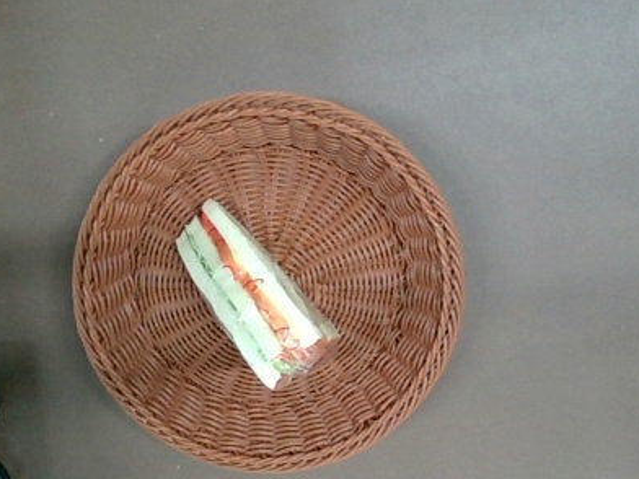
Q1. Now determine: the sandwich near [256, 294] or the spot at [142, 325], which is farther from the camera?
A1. the spot at [142, 325]

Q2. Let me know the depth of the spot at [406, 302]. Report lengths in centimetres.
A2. 51.6 centimeters

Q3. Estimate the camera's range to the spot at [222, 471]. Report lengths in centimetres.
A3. 55.2 centimeters

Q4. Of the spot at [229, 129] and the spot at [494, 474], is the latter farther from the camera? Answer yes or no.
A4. yes

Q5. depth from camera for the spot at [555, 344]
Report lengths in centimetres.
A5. 54.7 centimeters

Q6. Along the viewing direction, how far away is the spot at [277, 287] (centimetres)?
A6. 42.7 centimeters

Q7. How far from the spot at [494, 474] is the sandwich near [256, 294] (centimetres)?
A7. 30.3 centimeters

